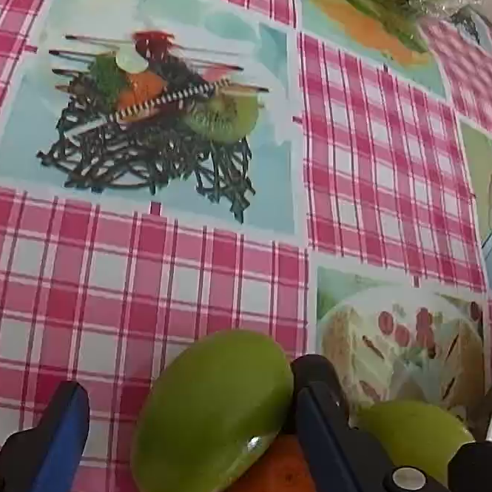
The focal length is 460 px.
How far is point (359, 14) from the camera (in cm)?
24.4
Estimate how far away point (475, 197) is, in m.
0.233
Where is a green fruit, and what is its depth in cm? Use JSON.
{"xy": [217, 406], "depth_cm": 11.2}
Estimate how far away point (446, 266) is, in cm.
20.5
